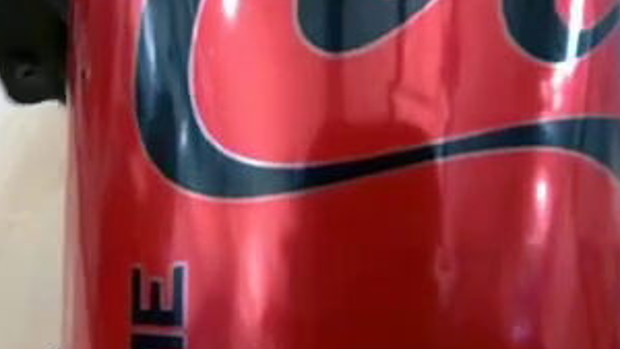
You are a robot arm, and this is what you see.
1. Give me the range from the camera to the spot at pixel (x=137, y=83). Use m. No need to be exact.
~0.06 m
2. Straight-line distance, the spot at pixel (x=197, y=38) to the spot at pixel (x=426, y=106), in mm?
~21 mm
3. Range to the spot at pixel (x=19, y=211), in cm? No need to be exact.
~24 cm
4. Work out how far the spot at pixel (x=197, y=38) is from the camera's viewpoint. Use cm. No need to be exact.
~6 cm
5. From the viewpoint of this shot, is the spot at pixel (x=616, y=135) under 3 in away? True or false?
True
